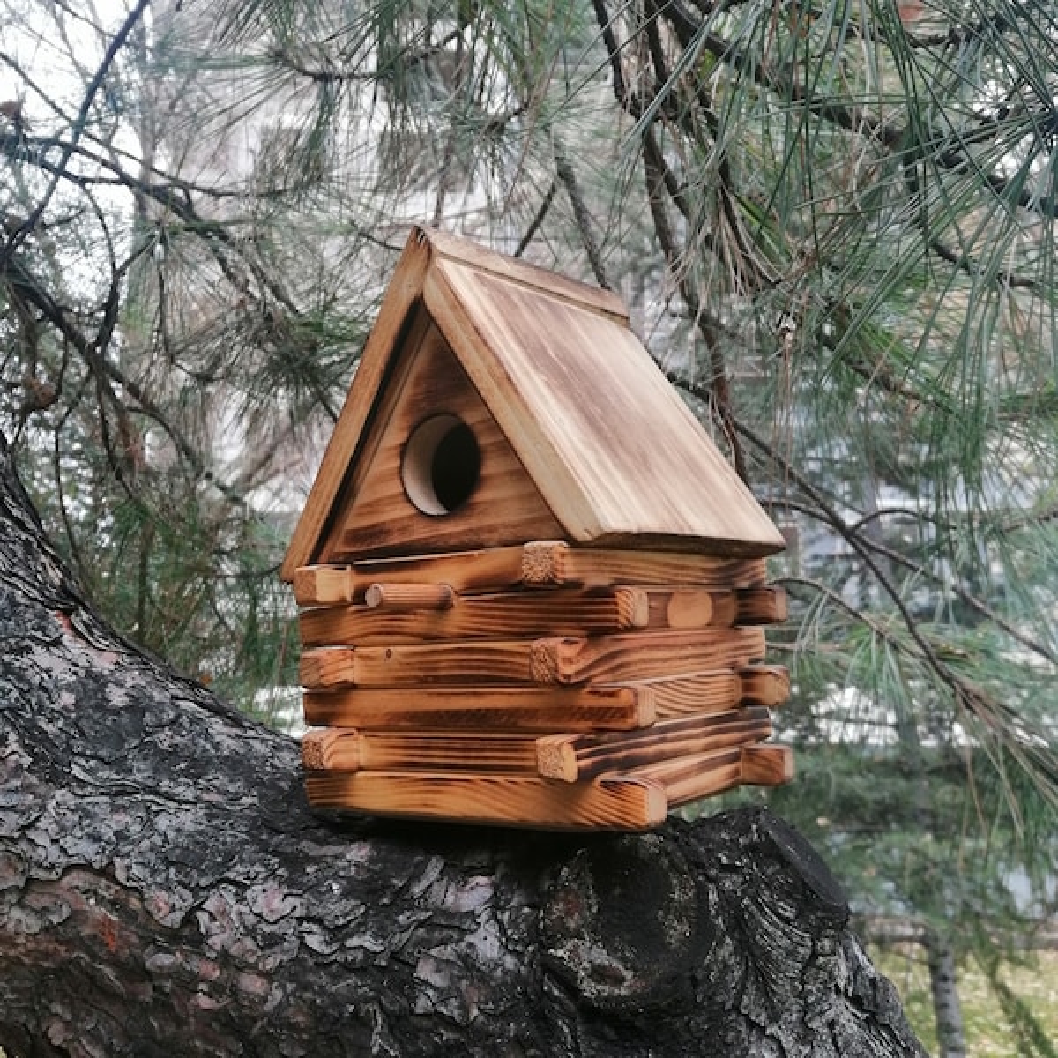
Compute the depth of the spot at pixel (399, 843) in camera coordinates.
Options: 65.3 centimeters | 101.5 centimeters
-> 65.3 centimeters
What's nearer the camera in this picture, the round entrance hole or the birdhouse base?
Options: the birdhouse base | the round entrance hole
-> the birdhouse base
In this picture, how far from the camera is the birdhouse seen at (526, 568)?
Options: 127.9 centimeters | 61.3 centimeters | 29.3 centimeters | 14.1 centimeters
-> 61.3 centimeters
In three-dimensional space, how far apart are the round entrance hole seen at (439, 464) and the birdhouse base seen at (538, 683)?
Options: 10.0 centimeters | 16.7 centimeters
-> 16.7 centimeters
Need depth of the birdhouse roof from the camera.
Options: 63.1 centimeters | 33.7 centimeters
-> 63.1 centimeters
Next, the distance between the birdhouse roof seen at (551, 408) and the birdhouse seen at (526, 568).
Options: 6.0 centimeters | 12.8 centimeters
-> 6.0 centimeters
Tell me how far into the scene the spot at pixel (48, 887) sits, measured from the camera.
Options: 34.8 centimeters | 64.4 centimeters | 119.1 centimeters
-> 64.4 centimeters
